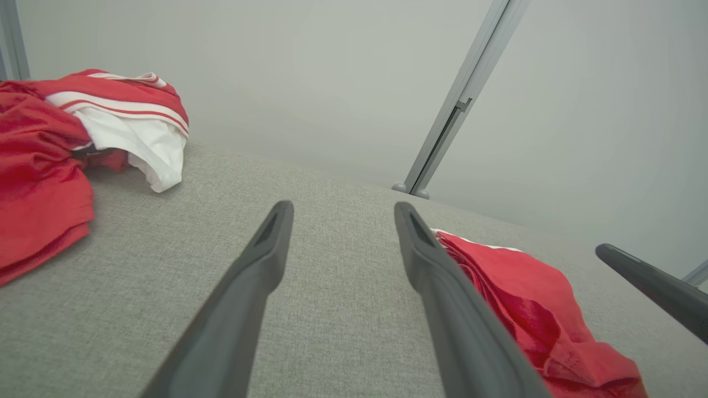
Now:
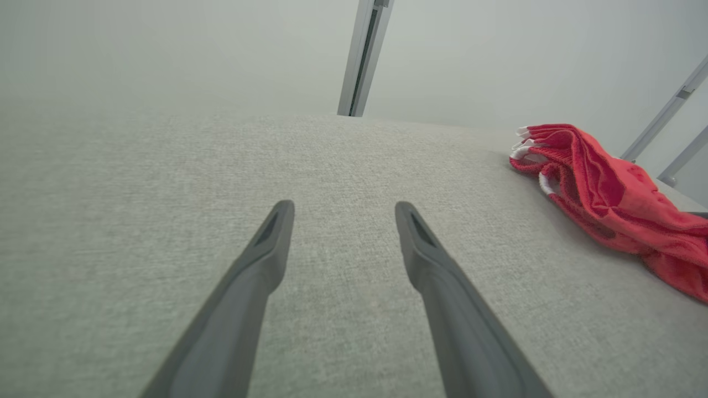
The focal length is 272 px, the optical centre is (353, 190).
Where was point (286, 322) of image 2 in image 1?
[385, 329]
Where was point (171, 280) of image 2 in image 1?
[330, 291]
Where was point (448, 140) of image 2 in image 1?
[494, 237]
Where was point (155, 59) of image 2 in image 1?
[283, 121]
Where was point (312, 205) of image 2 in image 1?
[398, 267]
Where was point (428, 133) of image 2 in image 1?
[479, 228]
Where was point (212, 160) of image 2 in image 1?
[341, 223]
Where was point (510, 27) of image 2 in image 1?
[569, 143]
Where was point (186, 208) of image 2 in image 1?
[332, 252]
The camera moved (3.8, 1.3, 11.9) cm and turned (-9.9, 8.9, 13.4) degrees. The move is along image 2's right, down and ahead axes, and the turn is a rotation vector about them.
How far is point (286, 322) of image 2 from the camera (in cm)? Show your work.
Match in image 1: (385, 329)
Lens distortion: small
Without the rotation = (385, 329) rotated by (9.9, -8.9, -13.4) degrees = (366, 268)
Shift in x = 366 - 286 = 80 px
Pixels from centre = 366 - 353 = 13 px
Depth = (focal length * move right - pixels from centre * move ahead) / shift = (272 * 3.8 - 13 * 11.9) / 80 = (1033.6 - 154.7) / 80 = 878.9 / 80 = 11.0 cm
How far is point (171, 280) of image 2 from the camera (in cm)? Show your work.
Match in image 1: (330, 291)
Lens distortion: small
Without the rotation = (330, 291) rotated by (9.9, -8.9, -13.4) degrees = (307, 249)
Shift in x = 307 - 171 = 136 px
Pixels from centre = 307 - 353 = -46 px
Depth = (focal length * move right - pixels from centre * move ahead) / shift = (272 * 3.8 - (-46) * 11.9) / 136 = (1033.6 - (-547.4)) / 136 = 1581 / 136 = 11.6 cm
